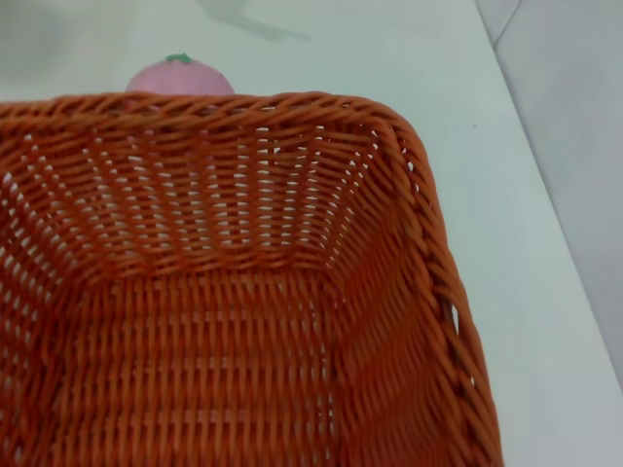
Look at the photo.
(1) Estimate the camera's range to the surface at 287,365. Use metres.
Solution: 0.323 metres.
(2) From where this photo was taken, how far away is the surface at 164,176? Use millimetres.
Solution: 291 millimetres.
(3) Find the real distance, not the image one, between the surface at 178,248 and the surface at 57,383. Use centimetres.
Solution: 9.3 centimetres.
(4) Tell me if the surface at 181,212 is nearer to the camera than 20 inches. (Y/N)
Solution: Y.
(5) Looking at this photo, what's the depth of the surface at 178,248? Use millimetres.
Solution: 338 millimetres.
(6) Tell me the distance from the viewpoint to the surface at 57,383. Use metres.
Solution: 0.305 metres.
